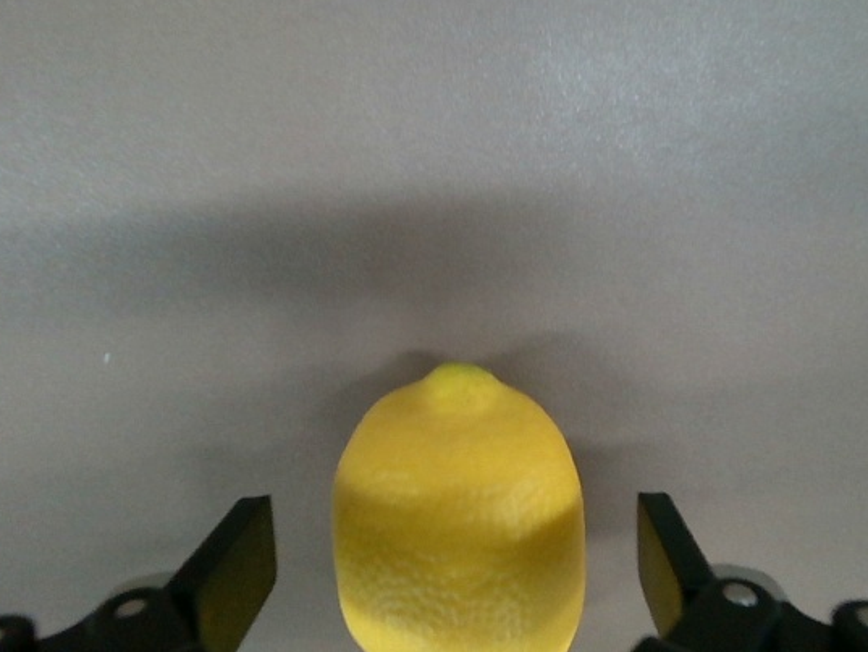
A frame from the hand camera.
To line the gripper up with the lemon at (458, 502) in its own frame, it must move 1.6cm up.
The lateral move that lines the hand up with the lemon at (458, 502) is 0.2cm to the right.
